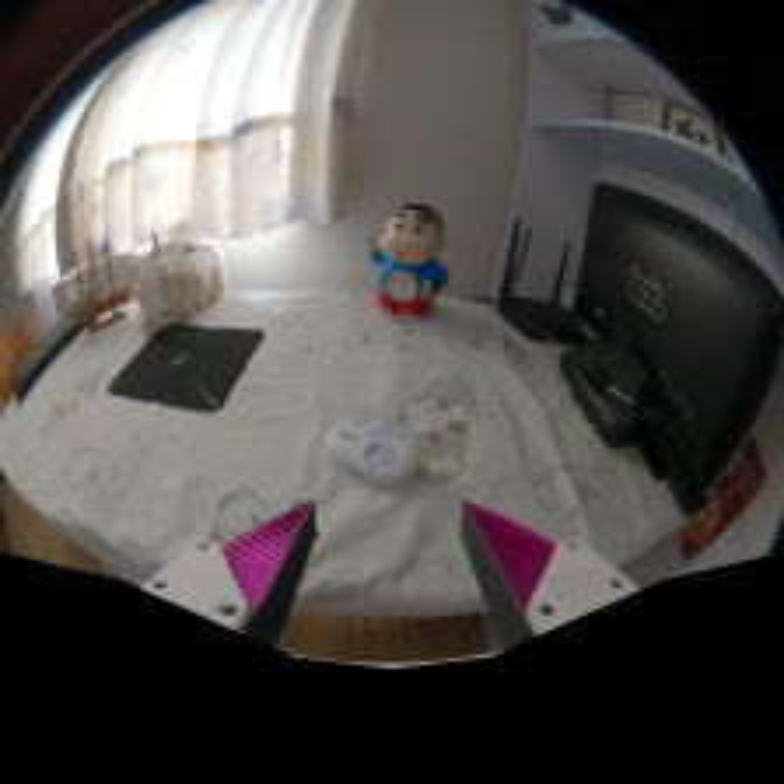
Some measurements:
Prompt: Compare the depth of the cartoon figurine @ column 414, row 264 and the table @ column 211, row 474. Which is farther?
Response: The cartoon figurine

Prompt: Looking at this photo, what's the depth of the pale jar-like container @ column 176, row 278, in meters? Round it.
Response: Approx. 0.45 m

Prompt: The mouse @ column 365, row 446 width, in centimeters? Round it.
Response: Approx. 6 cm

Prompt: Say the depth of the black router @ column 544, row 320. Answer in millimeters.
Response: Approx. 610 mm

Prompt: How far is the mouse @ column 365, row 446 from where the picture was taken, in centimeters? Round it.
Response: Approx. 32 cm

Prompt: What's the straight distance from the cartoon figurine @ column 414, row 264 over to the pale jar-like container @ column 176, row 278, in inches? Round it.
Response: Approx. 18 in

